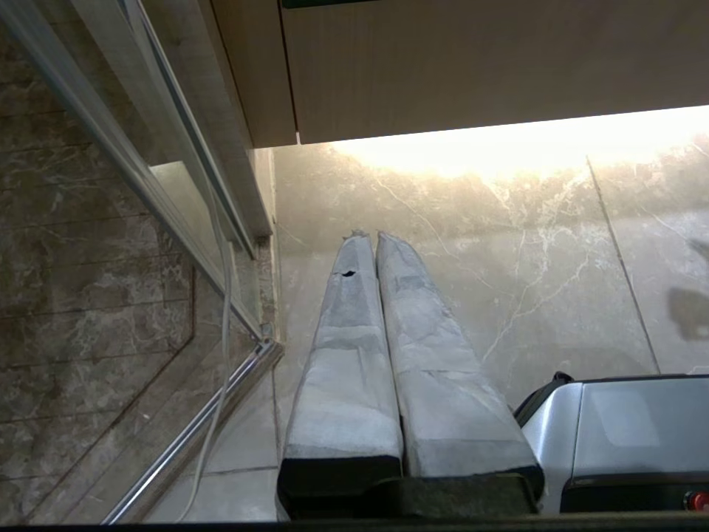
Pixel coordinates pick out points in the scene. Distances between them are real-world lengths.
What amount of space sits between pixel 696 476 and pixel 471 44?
19.17 inches

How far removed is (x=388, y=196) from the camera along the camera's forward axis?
0.856 meters

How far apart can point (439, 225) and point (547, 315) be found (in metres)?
0.230

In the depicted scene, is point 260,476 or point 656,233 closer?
point 260,476

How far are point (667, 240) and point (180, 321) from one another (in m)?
0.859

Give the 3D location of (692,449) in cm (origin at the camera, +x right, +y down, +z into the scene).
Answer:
(33.6, 18.3, 48.4)

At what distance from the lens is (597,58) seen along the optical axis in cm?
54.7

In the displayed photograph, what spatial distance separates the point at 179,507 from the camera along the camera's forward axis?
218 millimetres

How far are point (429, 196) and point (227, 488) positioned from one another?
2.304 feet

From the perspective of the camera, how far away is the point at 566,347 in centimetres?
76.3

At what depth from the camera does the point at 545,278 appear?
2.640 feet

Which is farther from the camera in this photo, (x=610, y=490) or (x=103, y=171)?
(x=610, y=490)

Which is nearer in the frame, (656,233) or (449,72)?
(449,72)

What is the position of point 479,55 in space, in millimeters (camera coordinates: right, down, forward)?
(133, -224, 518)

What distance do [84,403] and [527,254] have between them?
2.403 feet

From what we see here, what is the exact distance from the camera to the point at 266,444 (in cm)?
23.0

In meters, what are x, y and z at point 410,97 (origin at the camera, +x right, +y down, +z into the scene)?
(0.065, -0.199, 0.570)

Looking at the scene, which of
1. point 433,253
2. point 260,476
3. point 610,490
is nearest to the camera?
point 260,476

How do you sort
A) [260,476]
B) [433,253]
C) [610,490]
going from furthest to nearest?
[433,253]
[610,490]
[260,476]

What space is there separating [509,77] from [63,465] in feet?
1.839

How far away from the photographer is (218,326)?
0.814 feet

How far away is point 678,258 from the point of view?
2.695ft

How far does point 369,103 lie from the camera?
57.2cm
